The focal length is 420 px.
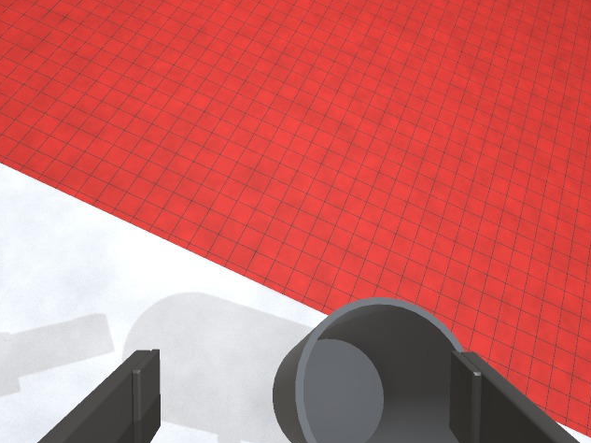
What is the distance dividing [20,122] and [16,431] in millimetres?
1161

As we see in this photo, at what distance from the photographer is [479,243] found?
1190 millimetres

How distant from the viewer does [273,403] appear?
26.0 cm

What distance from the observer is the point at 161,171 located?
115.2 centimetres

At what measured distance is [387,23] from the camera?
1.48m

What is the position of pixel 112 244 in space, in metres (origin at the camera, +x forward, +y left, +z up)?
(0.286, 0.124, -0.016)

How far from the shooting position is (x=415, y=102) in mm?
1359

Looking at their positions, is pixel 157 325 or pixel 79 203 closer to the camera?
pixel 157 325

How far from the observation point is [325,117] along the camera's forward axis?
129.2cm

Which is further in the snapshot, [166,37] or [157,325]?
[166,37]

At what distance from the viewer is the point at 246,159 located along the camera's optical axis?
3.938 ft

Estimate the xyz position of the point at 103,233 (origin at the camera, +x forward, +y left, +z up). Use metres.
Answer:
(0.289, 0.132, -0.008)

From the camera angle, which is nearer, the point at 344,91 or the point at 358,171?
the point at 358,171

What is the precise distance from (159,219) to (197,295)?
870mm

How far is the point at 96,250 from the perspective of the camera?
0.930 ft

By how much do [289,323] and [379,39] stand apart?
4.545 ft

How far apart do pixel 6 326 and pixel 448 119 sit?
133.7 centimetres
